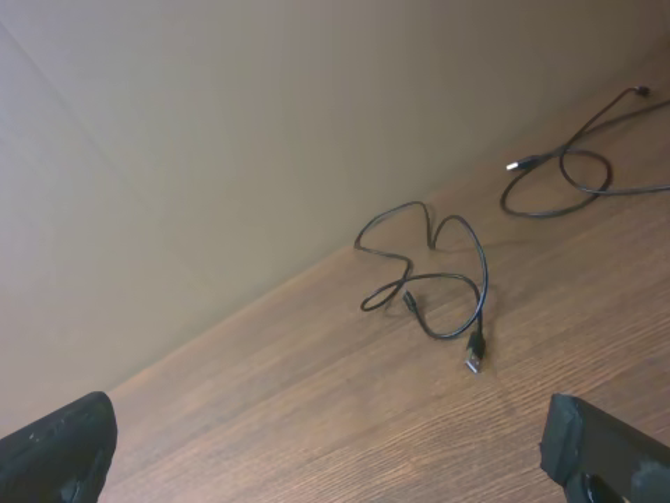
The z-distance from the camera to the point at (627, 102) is 0.49m.
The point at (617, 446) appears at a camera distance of 0.07m.
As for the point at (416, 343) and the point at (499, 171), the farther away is the point at (499, 171).
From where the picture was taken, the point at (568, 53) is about 0.56m away.
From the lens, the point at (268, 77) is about 0.55m away.
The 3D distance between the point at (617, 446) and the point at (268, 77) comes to 0.55m.
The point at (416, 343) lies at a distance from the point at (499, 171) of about 0.27m.
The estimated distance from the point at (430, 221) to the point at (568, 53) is 0.27m.
